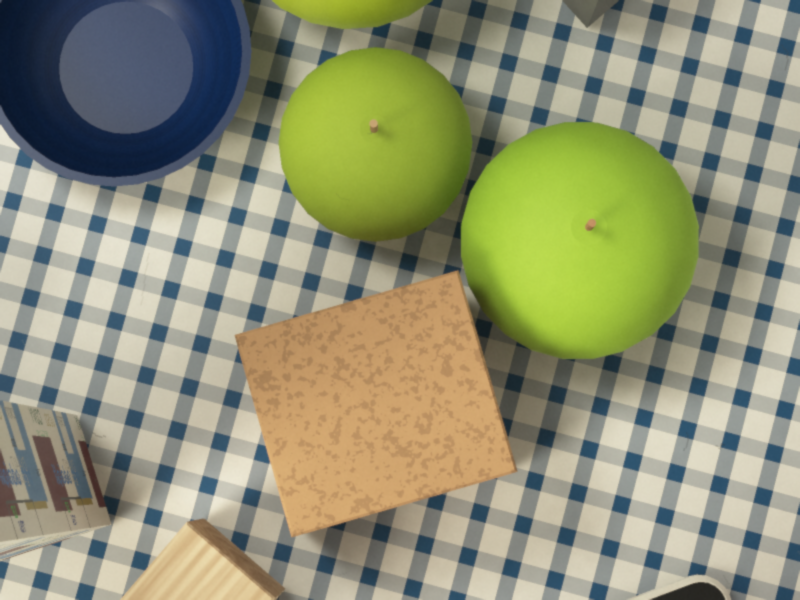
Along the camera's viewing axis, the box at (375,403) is 61 centimeters out.
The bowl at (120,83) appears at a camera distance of 68 centimeters.
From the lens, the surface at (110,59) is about 68 centimeters away.
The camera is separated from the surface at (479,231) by 62 centimeters.
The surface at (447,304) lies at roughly 61 centimeters from the camera.
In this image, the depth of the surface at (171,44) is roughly 68 centimeters.
